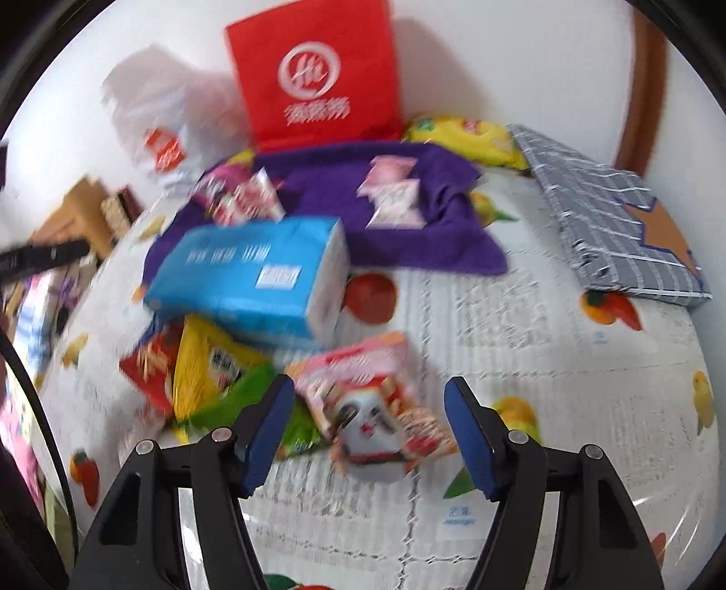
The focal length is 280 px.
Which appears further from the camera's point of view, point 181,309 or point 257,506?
point 181,309

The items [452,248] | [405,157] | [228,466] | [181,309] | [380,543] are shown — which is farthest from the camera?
[405,157]

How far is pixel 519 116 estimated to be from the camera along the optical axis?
0.357 m

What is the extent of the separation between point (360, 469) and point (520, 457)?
0.077 meters

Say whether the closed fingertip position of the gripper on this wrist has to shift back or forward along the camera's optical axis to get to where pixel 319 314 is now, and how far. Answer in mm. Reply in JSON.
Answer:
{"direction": "forward", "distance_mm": 41}

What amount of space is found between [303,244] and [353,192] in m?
0.166

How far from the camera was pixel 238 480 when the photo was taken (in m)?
0.056

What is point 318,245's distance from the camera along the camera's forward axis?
6.99 inches

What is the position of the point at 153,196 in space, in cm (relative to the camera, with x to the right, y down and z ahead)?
(-63.1, -32.9, 58.9)

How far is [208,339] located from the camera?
16.1 cm

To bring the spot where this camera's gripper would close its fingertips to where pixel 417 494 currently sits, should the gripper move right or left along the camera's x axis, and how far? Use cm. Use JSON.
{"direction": "right", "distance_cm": 2.6}

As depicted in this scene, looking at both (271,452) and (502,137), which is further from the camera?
(502,137)

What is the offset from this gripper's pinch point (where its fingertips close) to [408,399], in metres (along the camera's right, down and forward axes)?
(0.019, 0.009, 0.008)

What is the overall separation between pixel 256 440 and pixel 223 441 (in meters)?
0.010

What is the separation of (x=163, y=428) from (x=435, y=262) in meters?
0.259

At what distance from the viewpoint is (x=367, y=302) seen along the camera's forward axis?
8.63 inches

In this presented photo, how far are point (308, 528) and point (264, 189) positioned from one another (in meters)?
0.321

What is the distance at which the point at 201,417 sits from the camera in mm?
113

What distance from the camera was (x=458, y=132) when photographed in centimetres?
33.7

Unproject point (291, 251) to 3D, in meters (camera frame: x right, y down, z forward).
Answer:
(-0.050, -0.037, 0.174)

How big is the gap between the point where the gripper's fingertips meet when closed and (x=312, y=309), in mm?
56

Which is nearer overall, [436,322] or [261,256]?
[261,256]

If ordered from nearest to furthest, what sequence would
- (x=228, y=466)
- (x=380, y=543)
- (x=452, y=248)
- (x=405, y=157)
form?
(x=228, y=466) → (x=380, y=543) → (x=452, y=248) → (x=405, y=157)

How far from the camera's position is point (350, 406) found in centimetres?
12.2

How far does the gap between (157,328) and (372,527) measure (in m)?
0.233

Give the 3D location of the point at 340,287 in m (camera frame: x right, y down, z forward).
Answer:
(-0.021, -0.016, 0.214)

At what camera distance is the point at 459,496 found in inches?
4.94
